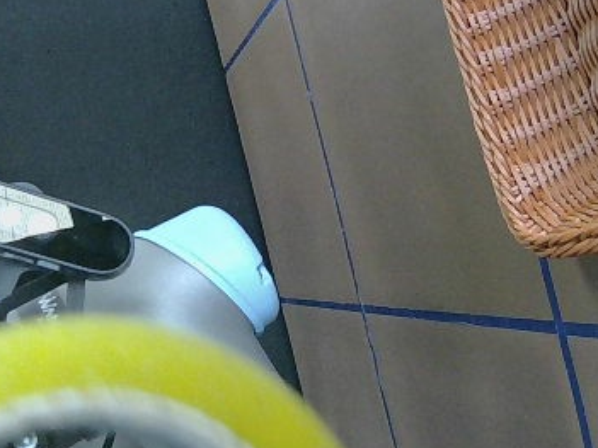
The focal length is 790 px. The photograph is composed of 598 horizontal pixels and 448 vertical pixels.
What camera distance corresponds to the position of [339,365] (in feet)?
3.588

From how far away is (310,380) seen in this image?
1.264 m

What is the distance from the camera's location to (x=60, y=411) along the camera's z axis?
149mm

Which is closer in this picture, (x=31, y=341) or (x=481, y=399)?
(x=31, y=341)

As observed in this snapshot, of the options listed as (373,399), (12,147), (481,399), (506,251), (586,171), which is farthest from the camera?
(12,147)

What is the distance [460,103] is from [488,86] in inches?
5.82

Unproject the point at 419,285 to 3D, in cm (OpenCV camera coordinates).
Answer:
(11.8, 6.0, 77.6)

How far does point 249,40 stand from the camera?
1.154 metres

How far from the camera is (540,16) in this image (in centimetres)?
46.2

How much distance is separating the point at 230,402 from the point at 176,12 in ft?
4.107

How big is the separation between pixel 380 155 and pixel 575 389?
0.313 m

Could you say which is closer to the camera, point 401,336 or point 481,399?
point 481,399

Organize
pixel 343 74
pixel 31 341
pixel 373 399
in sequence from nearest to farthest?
pixel 31 341
pixel 343 74
pixel 373 399

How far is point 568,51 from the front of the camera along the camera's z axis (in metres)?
0.460

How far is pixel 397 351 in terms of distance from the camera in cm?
87.1

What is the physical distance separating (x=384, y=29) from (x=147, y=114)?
0.678m

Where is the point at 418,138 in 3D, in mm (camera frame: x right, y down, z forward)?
(106, -76, 704)

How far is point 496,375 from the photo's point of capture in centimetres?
67.0

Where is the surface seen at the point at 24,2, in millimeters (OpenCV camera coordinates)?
(-447, -361, 1267)

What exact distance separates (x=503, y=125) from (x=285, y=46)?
1.888 feet

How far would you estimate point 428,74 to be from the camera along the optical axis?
655mm

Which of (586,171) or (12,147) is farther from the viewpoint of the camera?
(12,147)

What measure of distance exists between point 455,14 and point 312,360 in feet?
2.720
